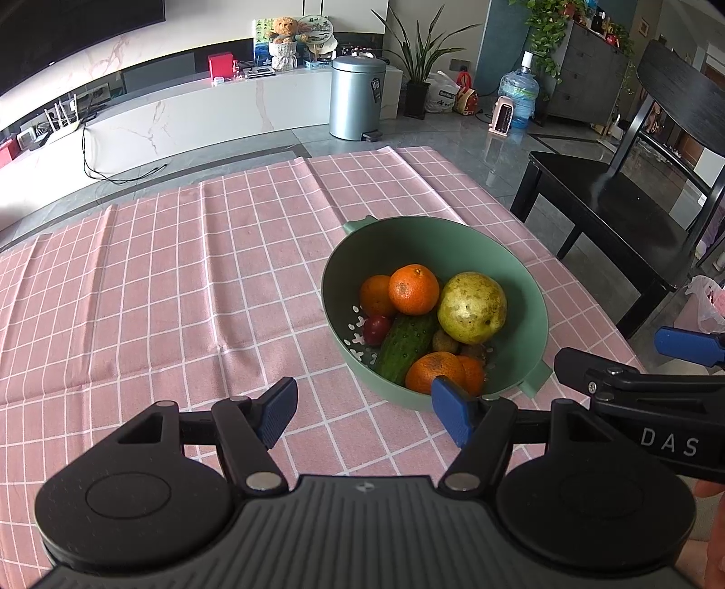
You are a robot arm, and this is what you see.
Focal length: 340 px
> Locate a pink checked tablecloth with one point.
(159, 281)
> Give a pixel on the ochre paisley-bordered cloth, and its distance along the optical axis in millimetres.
No ochre paisley-bordered cloth in view, so I can't say.
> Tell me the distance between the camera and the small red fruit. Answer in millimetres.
Looks like 314 mm.
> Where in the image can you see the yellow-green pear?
(471, 308)
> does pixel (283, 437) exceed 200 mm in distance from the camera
yep
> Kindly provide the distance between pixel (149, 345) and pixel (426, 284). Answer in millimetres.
Around 284 mm, point to point.
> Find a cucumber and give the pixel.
(406, 347)
